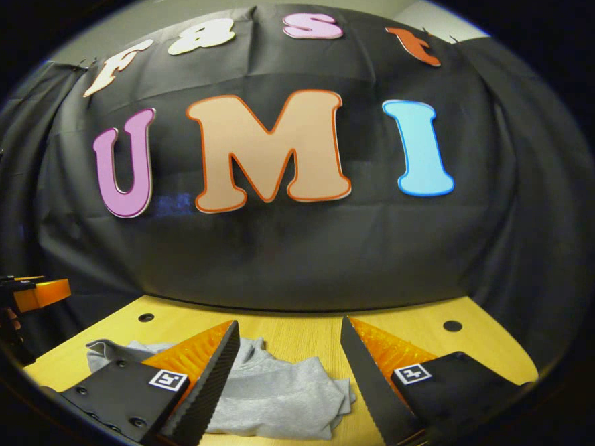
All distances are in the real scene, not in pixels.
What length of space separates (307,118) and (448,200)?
0.385 meters

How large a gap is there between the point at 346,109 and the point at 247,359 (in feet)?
2.085

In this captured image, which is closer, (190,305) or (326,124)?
(326,124)

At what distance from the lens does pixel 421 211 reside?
1.397ft

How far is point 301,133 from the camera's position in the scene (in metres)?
0.420

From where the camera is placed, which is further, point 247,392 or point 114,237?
point 114,237

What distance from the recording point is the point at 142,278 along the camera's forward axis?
50.3 centimetres

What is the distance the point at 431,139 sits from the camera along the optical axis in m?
0.410

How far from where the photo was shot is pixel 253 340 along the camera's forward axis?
0.416 meters

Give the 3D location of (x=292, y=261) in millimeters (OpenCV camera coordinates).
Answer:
(-10, 95, 462)

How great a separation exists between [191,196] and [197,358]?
0.434 m

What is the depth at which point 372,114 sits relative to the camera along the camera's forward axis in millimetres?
417

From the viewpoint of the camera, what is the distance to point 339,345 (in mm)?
404

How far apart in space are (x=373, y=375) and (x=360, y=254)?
38.9 centimetres

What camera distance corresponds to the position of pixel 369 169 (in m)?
0.429

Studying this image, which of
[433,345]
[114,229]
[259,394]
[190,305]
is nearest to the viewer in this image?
[259,394]

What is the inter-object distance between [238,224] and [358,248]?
264 millimetres

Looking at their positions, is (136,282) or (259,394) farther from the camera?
(136,282)

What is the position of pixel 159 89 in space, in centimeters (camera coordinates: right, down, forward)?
(-37.0, -43.0, 38.9)

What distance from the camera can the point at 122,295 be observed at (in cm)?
50.9

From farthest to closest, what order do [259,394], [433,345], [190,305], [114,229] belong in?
[190,305] → [114,229] → [433,345] → [259,394]

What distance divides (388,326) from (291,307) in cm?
25.7

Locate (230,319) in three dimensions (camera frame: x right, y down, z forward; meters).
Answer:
(-0.181, 0.298, 0.513)
